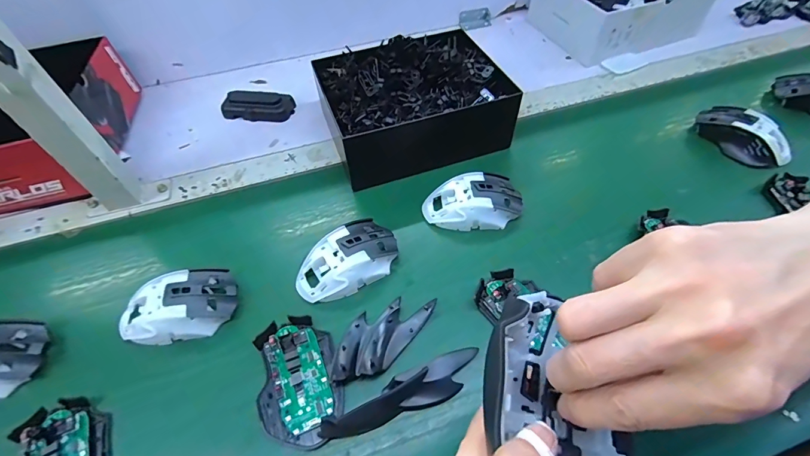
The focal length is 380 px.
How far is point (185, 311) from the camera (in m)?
0.371
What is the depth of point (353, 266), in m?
0.398
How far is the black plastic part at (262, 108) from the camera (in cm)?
59.5
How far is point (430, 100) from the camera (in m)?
0.481
